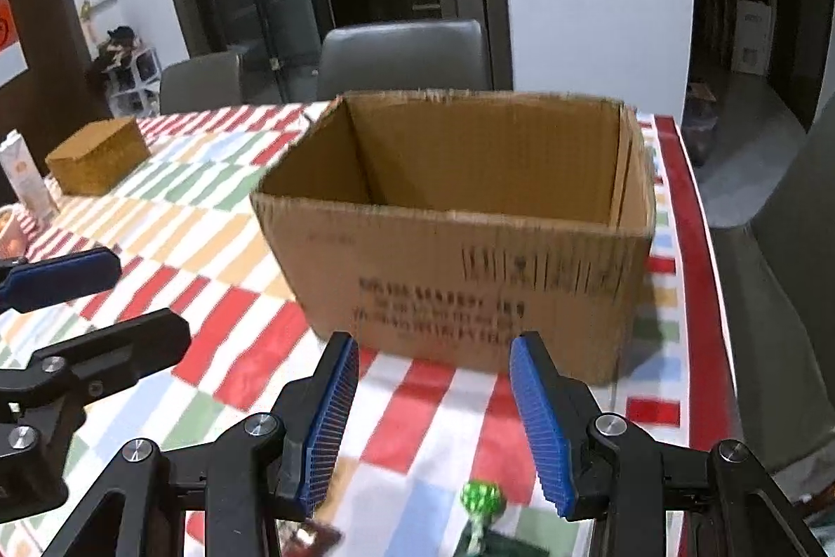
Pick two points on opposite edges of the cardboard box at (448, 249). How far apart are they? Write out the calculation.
Physical size ~ 20.0 cm
Edges: (436, 360), (466, 93)
Size in pixels = sqrt((466 - 436)**2 + (360 - 93)**2) = 269 px
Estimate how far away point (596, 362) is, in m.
0.254
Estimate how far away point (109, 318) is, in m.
0.389
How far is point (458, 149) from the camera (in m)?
0.350
